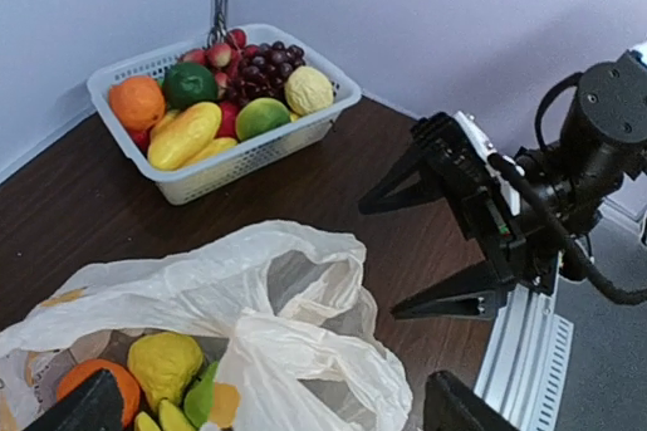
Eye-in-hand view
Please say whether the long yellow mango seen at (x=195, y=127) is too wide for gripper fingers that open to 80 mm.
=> No.
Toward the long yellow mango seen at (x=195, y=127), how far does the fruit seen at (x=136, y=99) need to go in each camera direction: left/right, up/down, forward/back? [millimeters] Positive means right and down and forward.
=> +80, +38, -10
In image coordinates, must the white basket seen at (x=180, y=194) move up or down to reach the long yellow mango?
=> up
